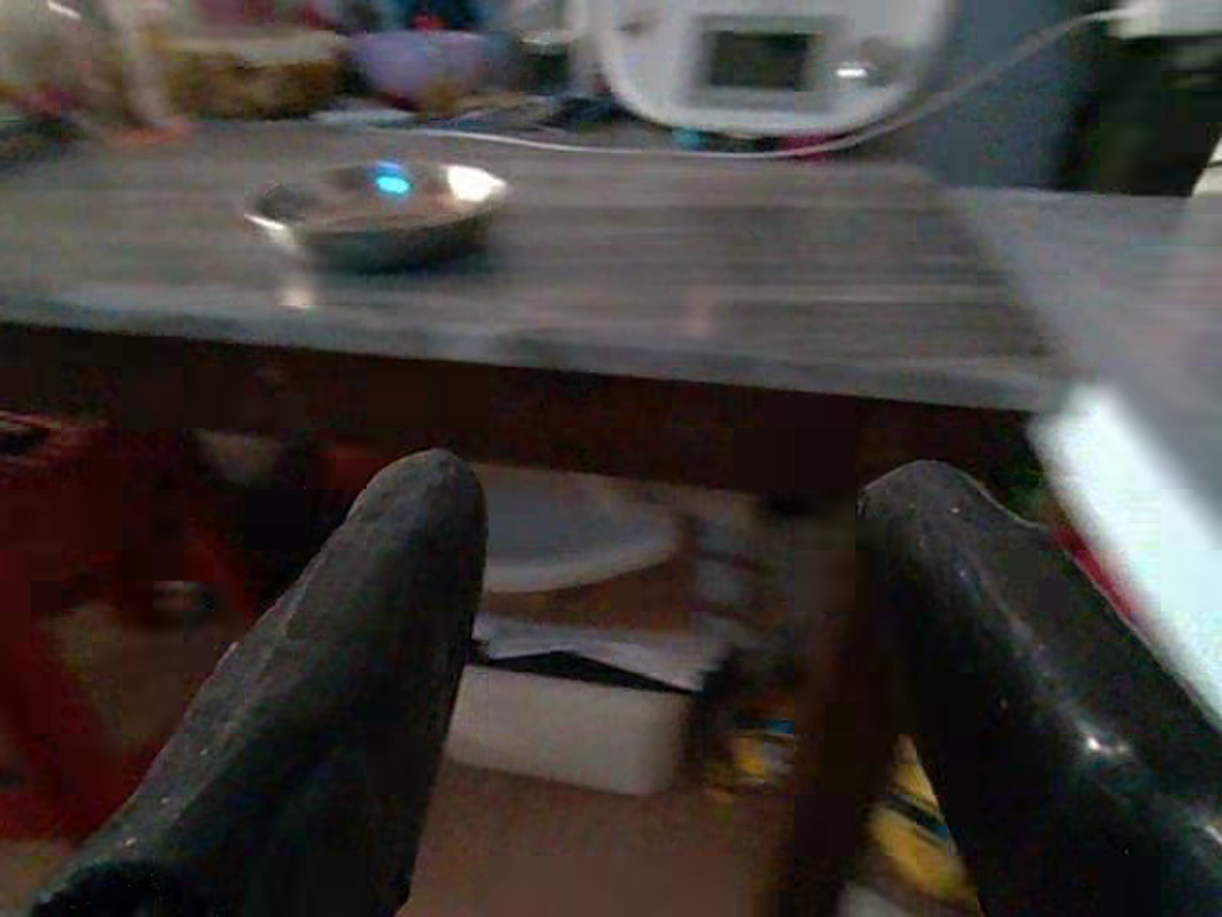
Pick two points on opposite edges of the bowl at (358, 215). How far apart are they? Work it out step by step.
Real size ≈ 12.6 cm
Edges: (247, 215), (491, 215)
Size in pixels = 491 - 247 = 244 px
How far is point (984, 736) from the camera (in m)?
0.07
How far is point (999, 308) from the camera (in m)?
0.36
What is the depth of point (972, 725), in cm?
7.0
